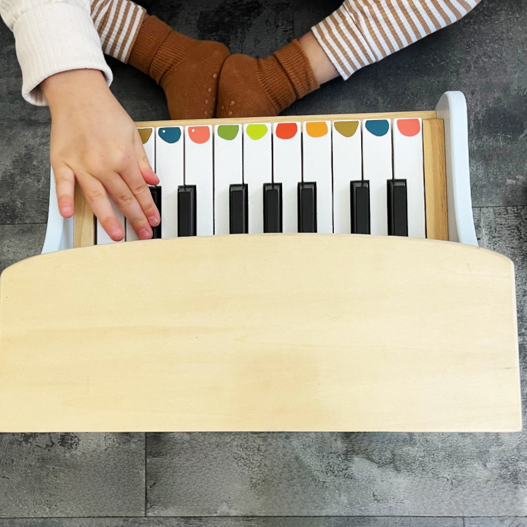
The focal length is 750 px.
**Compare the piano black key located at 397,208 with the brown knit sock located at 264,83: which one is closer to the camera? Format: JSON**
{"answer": "piano black key"}

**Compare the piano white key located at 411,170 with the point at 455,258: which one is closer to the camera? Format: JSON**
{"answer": "point at 455,258"}

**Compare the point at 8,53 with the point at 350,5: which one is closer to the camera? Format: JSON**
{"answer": "point at 350,5"}

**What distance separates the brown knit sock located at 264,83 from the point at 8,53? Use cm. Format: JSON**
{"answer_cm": 26.0}

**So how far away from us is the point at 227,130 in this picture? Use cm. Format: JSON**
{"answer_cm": 51.6}

